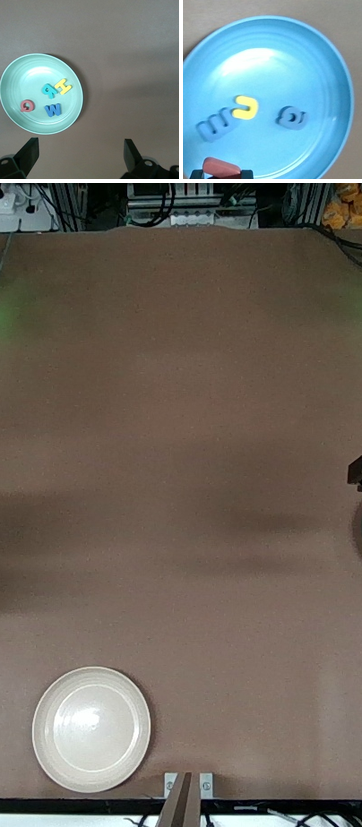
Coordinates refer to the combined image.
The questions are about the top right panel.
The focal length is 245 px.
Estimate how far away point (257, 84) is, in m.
0.255
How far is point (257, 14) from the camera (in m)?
0.248
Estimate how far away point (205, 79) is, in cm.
23.8
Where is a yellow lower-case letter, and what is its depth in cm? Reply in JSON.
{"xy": [253, 108], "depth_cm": 25.1}
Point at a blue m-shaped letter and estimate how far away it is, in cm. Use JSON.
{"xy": [214, 124], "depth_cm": 24.5}
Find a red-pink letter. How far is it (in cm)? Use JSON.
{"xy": [222, 171], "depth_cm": 14.4}
